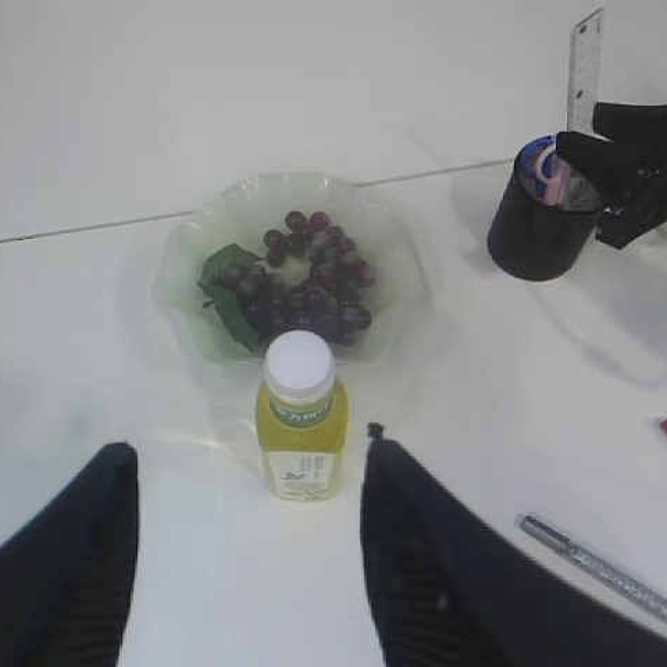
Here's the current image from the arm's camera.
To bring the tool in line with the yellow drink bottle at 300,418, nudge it right.
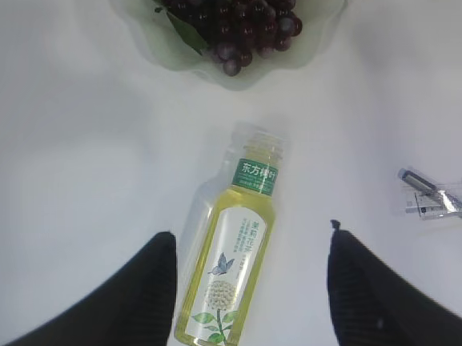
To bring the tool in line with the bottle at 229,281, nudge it left.
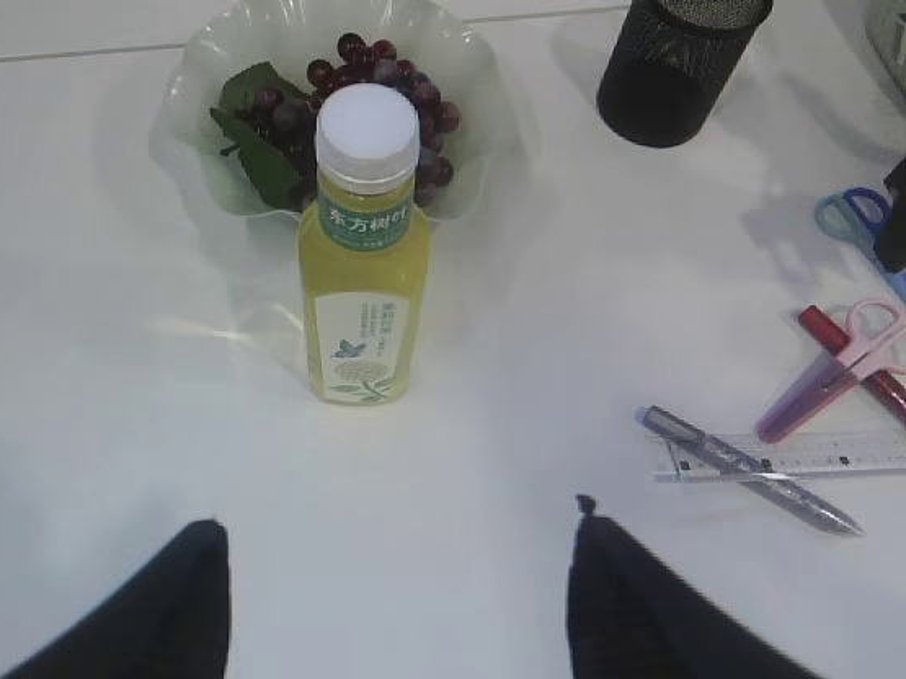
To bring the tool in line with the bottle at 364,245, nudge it left.
